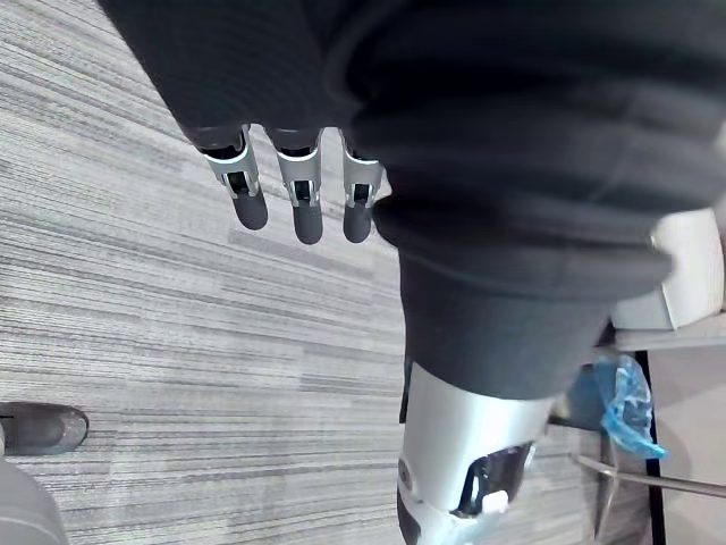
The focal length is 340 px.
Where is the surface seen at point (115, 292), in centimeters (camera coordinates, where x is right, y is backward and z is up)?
(-39.1, -52.4, -1.4)

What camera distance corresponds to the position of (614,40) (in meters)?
0.04

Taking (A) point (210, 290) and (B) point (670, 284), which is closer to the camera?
(A) point (210, 290)

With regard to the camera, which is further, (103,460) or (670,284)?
(670,284)

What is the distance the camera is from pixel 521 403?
6.8 centimetres

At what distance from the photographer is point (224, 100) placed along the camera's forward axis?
2.82 inches

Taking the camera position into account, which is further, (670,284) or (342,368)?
(670,284)

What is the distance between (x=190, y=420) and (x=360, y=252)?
0.47 m

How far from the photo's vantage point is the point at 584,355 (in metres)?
0.07

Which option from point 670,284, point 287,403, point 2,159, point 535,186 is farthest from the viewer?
point 670,284

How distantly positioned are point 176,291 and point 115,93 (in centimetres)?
33.2

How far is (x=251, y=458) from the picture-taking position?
61.4 centimetres

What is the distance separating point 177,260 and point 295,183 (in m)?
0.51

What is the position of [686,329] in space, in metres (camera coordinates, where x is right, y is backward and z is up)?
(1.018, -1.109, -0.150)

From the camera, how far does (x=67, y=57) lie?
0.52 meters

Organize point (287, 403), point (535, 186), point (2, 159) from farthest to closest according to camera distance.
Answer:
point (287, 403) → point (2, 159) → point (535, 186)

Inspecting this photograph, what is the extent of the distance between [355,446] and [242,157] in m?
0.72

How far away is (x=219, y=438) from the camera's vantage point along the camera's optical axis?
23.09 inches

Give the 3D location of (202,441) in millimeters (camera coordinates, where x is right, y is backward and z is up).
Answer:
(-282, -572, -262)

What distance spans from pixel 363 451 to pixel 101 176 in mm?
698

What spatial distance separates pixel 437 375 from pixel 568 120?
1.92 inches

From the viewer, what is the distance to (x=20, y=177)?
47.5 centimetres

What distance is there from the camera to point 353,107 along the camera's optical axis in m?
0.06
